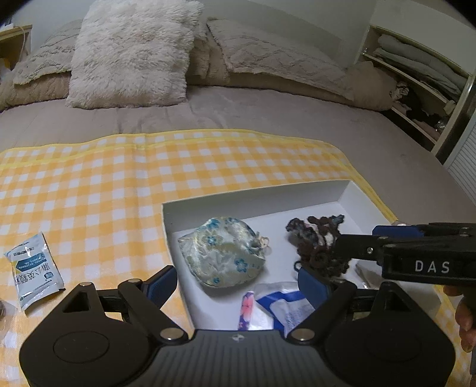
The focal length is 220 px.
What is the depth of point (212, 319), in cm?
20.3
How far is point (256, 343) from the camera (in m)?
0.057
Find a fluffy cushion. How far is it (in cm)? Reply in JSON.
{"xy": [134, 46], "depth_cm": 39.1}
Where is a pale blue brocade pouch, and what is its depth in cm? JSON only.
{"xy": [222, 253], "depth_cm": 20.6}
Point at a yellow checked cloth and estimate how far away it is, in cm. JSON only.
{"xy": [95, 196], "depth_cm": 27.3}
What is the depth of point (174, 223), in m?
0.250
